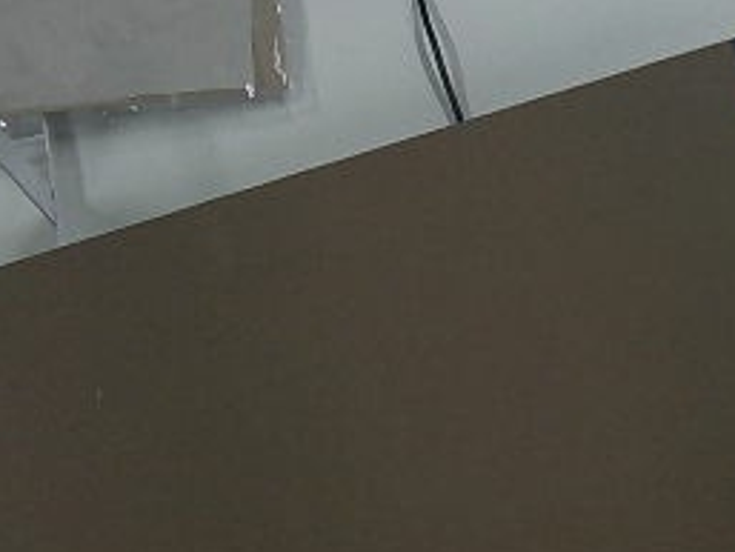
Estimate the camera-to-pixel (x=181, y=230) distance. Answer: 56.0 centimetres
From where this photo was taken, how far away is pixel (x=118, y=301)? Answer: 55.3 centimetres
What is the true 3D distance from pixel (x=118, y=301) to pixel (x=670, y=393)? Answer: 22.5 centimetres
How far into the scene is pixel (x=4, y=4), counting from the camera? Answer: 72.7 centimetres
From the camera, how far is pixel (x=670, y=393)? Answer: 50.8 centimetres
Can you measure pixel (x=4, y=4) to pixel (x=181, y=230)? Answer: 23.4 centimetres
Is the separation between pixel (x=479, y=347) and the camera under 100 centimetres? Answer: Yes
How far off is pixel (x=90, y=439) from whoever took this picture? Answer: 53.4 centimetres
